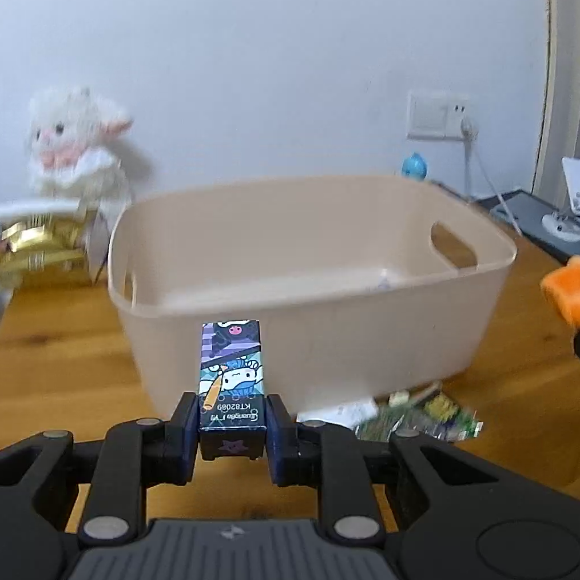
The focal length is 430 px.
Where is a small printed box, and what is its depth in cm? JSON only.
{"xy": [233, 427], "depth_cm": 12.9}
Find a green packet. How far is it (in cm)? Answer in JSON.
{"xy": [430, 412], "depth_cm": 26.7}
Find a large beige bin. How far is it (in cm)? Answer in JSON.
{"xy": [334, 262], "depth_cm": 46.1}
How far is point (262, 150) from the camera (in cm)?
69.0
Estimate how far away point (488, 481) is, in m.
0.071
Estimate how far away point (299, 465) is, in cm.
9.8
